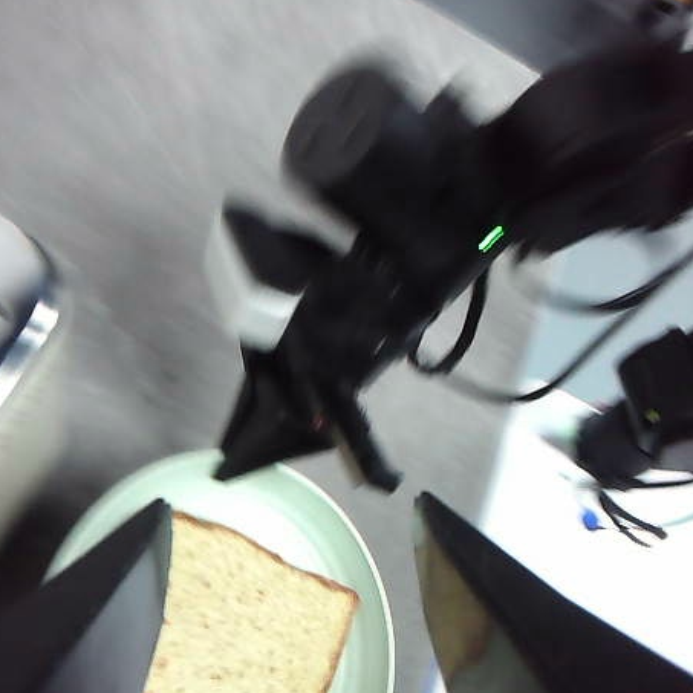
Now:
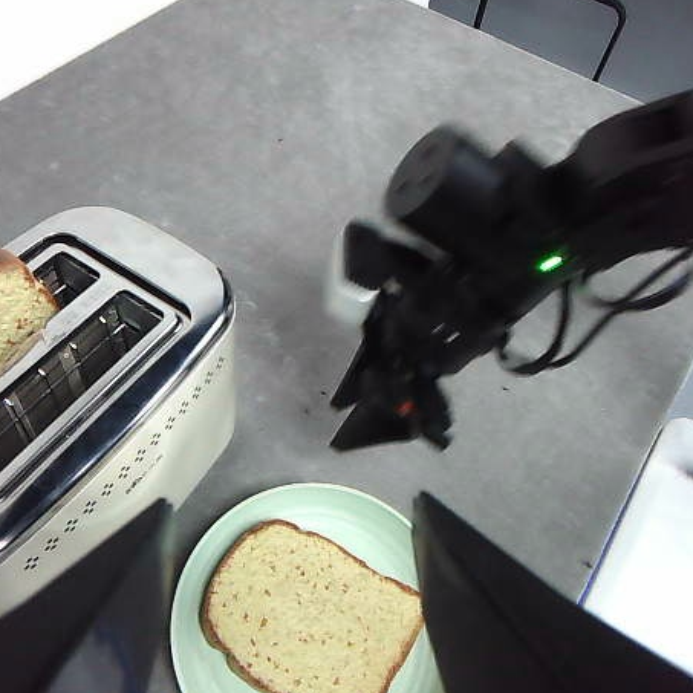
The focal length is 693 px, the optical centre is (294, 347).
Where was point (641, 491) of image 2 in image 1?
[506, 462]
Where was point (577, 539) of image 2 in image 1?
hidden
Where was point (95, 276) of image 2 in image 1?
out of view
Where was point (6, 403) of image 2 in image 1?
out of view
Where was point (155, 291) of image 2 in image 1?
out of view
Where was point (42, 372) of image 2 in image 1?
out of view
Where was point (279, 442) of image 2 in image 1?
[119, 443]
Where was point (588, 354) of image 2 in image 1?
[446, 315]
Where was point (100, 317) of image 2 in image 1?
out of view
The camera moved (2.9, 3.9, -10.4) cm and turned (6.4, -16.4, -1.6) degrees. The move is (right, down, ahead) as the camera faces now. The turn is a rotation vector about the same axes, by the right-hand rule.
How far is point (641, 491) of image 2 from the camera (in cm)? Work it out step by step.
In image 1: (506, 462)
Lens distortion: small
Without the rotation = (506, 462) rotated by (-6.4, 16.4, 1.6) degrees = (756, 577)
Disparity in x = 756 - 641 = 115 px
Pixels from centre = 756 - 294 = 462 px
Depth = (focal length * move right - pixels from centre * move ahead) / disparity = (693 * 2.9 - 462 * (-10.4)) / 115 = (2009.7 - (-4804.8)) / 115 = 6814.5 / 115 = 59.3 cm
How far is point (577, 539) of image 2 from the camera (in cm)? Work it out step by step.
In image 1: hidden, so can't triangulate
Estimated depth ≈ 55.8 cm
